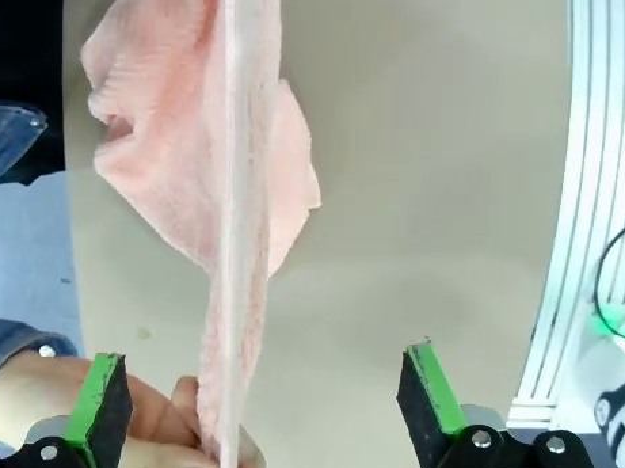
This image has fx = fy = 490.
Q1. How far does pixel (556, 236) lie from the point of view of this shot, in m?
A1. Roughly 0.656 m.

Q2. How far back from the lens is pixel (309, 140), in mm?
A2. Roughly 510 mm.

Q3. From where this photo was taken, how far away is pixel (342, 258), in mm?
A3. Roughly 559 mm.

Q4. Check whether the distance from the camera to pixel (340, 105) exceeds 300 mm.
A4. Yes.

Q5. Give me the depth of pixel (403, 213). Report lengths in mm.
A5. Roughly 536 mm.

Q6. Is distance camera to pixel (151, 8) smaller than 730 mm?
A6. Yes.

